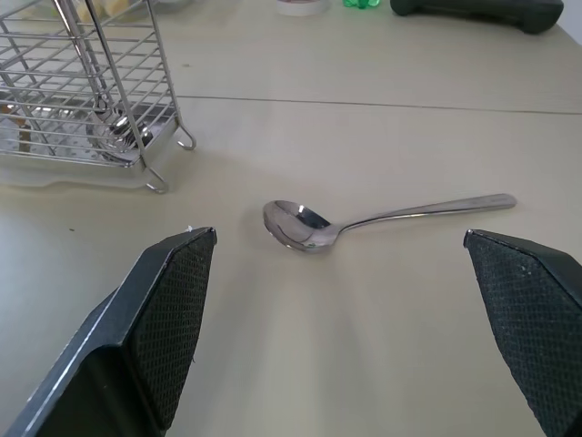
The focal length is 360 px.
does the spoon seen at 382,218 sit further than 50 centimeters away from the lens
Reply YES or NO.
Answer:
NO
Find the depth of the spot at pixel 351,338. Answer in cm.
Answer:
18 centimeters
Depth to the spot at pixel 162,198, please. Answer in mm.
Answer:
257 millimeters
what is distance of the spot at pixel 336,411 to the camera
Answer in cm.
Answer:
15 centimeters
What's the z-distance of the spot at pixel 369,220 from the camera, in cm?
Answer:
23 centimeters
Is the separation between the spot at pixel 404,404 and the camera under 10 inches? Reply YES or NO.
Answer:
YES
